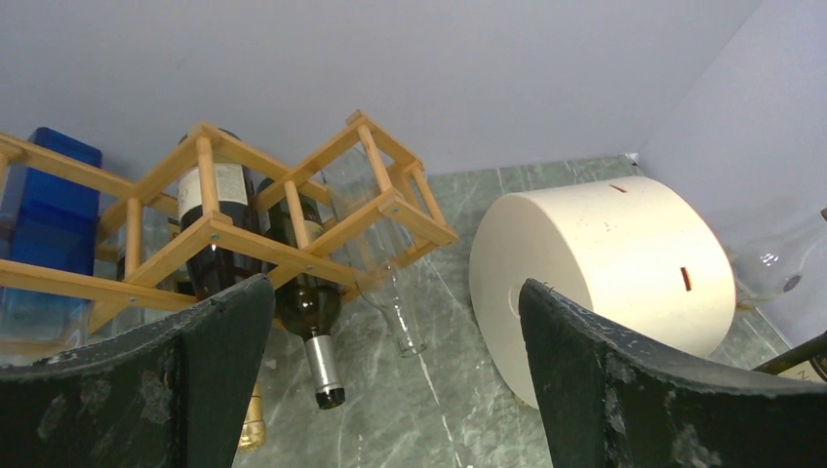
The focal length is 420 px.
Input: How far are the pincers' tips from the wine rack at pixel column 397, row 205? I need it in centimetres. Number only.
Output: 23.6
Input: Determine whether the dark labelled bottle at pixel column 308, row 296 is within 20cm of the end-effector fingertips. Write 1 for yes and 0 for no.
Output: 0
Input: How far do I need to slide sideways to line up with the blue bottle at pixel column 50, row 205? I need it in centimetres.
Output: left by 33.1
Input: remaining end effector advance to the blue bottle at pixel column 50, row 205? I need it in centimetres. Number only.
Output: 18.2
